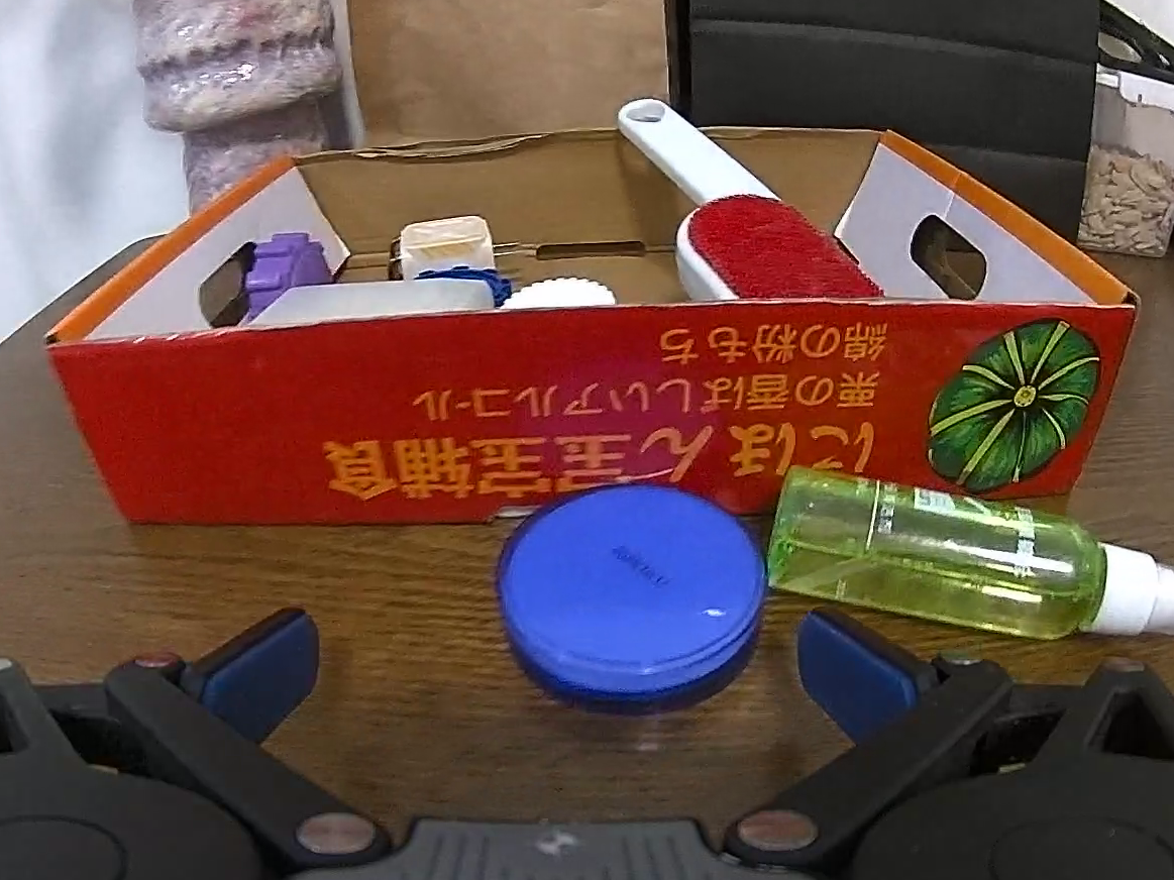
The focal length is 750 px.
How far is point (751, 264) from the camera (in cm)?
25.7
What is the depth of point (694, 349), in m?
0.183
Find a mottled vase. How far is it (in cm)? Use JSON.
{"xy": [230, 7], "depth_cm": 35.7}
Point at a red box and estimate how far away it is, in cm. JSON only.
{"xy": [404, 417], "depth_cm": 19.8}
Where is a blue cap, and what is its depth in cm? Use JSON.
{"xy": [628, 590], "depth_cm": 17.6}
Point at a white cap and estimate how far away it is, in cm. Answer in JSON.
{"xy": [1145, 594], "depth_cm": 14.4}
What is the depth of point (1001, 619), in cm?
16.0
